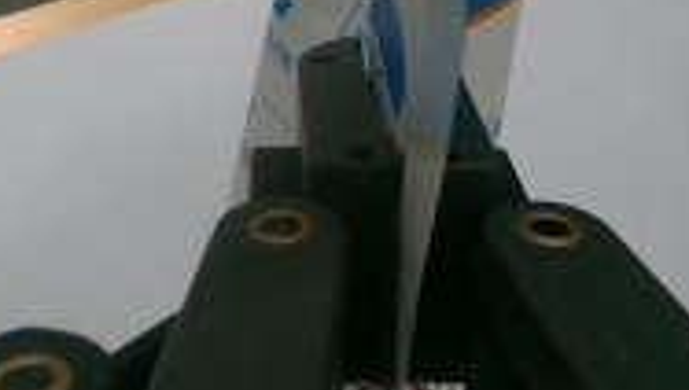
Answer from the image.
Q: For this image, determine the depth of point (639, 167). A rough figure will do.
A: 333 mm from the camera.
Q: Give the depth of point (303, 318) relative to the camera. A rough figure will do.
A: Somewhere near 67 mm.
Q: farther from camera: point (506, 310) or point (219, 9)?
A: Point (219, 9) is the more distant one.
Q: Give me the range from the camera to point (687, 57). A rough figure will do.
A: Its depth is about 391 mm.
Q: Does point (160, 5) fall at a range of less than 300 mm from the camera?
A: No
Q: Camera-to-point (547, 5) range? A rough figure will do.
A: Looks like 407 mm.
